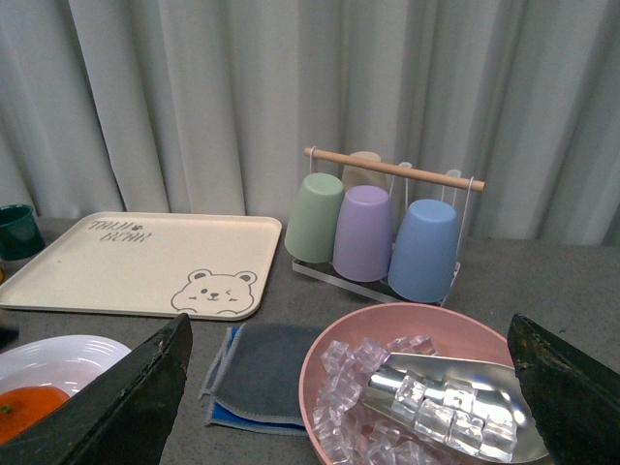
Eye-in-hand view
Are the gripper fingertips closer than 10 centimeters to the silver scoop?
nope

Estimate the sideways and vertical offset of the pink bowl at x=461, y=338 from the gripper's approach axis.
right by 13.7 centimeters; down by 20.1 centimeters

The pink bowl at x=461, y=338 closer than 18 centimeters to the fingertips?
nope

